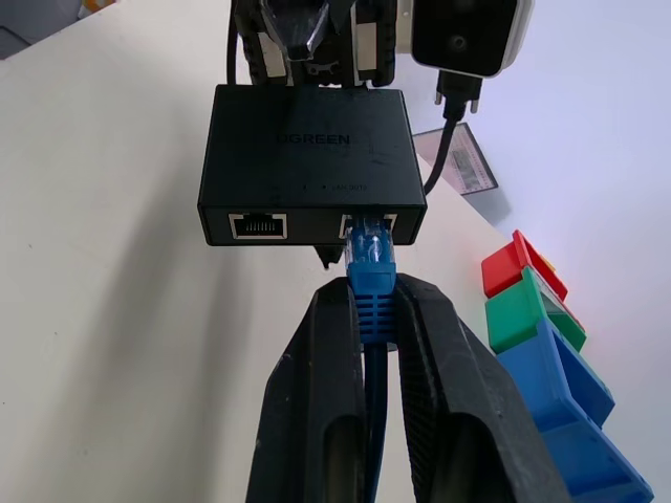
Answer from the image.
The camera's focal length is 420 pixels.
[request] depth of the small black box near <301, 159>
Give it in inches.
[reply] 4.7
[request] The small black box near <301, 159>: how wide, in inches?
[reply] 2.4
